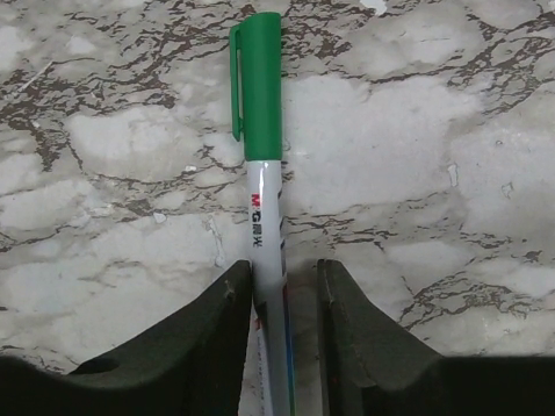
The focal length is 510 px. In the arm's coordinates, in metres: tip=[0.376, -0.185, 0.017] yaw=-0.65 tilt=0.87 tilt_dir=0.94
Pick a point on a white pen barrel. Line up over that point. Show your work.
White pen barrel: at (272, 323)
Going straight down, the gripper lands at: (284, 271)
Error right in the picture ~ -0.003 m
Error up in the picture ~ -0.015 m
Picture right, in the arm's axes = (cos(yaw), sin(yaw)) = (cos(-0.65), sin(-0.65)) = (0.796, -0.605)
Picture up, in the arm's axes = (-sin(yaw), cos(yaw)) = (0.605, 0.796)
Move = error right * picture right + error up * picture up = -0.003 * (0.796, -0.605) + (-0.015) * (0.605, 0.796) = (-0.011, -0.010) m
New position = tip + move = (0.376, -0.185) + (-0.011, -0.010) = (0.365, -0.195) m
Length of the move = sqrt((-0.011)**2 + (-0.010)**2) = 0.015 m
Lined up already (within 0.02 m)? 0.015 < 0.02, so yes
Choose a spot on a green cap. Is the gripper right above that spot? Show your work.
Green cap: at (254, 36)
Going straight down, the gripper lands at: (284, 271)
Error right in the picture ~ -0.007 m
Error up in the picture ~ 0.065 m
Picture right, in the arm's axes = (cos(yaw), sin(yaw)) = (cos(-0.65), sin(-0.65)) = (0.796, -0.605)
Picture up, in the arm's axes = (-sin(yaw), cos(yaw)) = (0.605, 0.796)
Move = error right * picture right + error up * picture up = -0.007 * (0.796, -0.605) + 0.065 * (0.605, 0.796) = (0.034, 0.056) m
New position = tip + move = (0.376, -0.185) + (0.034, 0.056) = (0.410, -0.129) m
Length of the move = sqrt(0.034**2 + 0.056**2) = 0.066 m
Lined up (within 0.02 m)? 0.066 >= 0.02, so no
